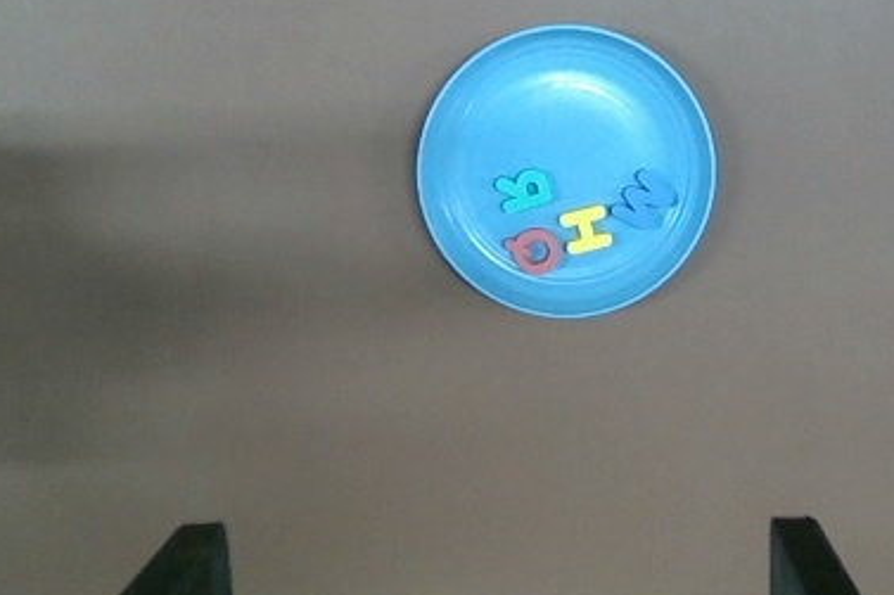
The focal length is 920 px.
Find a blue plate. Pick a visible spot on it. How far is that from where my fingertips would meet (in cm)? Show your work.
Where the fingertips would meet: at (501, 532), depth ≈ 16.4 cm
Blue plate: at (565, 171), depth ≈ 62.6 cm
Ahead = object depth - fingertip depth = 62.6 - 16.4 = 46.2 cm
Right of the fingertips ≈ 1.3 cm
Down from the fingertips ≈ -7.8 cm
Straight-line distance = √(ahead² + right² + down²) = √(46.2² + 1.3² + (-7.8)²) = 46.9 cm
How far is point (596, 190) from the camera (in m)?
0.628
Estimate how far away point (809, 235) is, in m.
0.640
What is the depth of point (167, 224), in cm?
64.2
